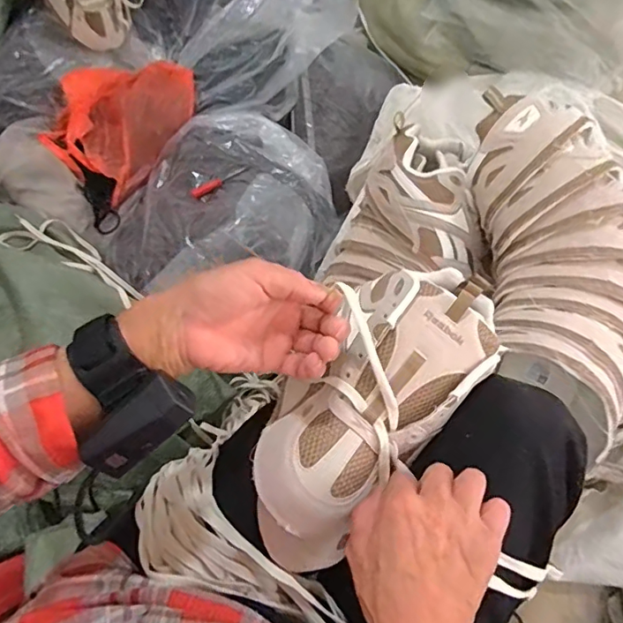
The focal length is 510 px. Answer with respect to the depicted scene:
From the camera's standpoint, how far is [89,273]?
0.727 meters

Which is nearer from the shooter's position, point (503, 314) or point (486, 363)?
point (486, 363)

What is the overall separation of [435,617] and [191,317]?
0.733ft

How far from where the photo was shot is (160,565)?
0.392 m

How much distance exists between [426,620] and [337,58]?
85.6 centimetres

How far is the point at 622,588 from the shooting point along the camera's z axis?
70.2 centimetres

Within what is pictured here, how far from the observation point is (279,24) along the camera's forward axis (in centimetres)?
92.4

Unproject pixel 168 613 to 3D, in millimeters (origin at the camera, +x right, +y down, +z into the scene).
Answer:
(-97, 205, 343)

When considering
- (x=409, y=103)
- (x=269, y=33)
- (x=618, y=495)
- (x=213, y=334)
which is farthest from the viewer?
(x=269, y=33)

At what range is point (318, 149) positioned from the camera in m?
0.864

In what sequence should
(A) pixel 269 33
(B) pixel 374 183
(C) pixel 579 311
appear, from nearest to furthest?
(C) pixel 579 311, (B) pixel 374 183, (A) pixel 269 33

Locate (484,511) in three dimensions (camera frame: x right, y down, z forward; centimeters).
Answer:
(10.9, 12.6, 32.0)

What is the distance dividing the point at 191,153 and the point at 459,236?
1.467ft

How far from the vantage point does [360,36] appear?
974 mm

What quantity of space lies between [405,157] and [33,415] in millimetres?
439

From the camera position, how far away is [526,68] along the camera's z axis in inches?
34.12

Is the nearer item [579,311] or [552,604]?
[579,311]

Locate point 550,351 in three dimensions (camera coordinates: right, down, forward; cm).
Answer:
(21.5, 3.6, 45.7)

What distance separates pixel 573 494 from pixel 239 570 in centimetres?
25.5

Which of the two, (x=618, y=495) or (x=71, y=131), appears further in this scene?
(x=71, y=131)

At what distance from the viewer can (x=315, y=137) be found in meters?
0.862

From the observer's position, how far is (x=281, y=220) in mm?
763

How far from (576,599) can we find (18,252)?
0.941m
